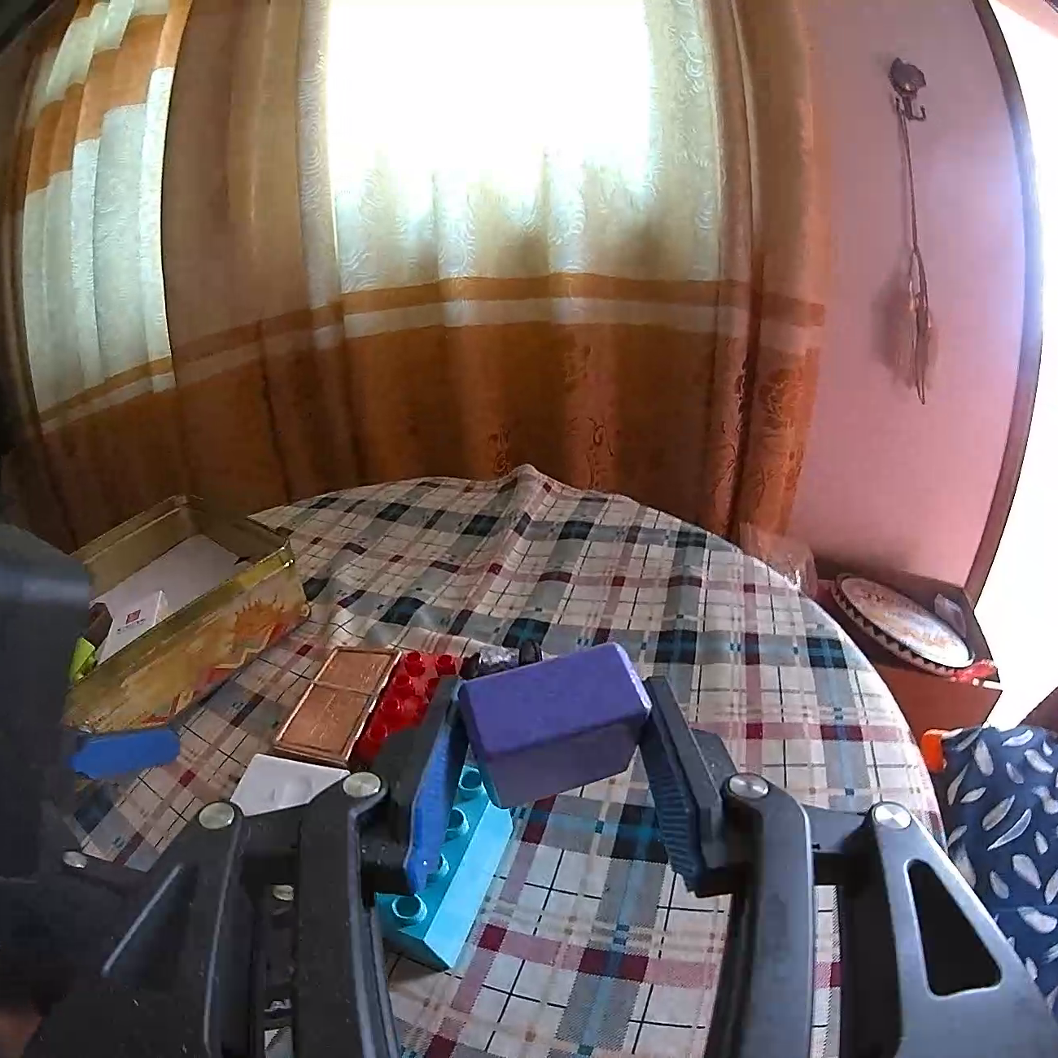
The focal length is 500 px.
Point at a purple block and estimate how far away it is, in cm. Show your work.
Pixel: (555, 725)
Opposite edges: (472, 749), (647, 699)
Size in pixels = √((647 - 472)² + (749 - 699)²) = 182 px
Real size ≈ 3.7 cm
Distance from the camera = focal length × real size / size in pixels = 500 × 3.7 / 182 = 10.2 cm
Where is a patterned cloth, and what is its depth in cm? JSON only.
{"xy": [587, 953], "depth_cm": 12.4}
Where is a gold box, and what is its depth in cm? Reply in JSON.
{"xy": [148, 681], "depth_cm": 18.7}
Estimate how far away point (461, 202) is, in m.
0.507
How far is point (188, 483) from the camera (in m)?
0.791
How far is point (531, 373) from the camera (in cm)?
62.2
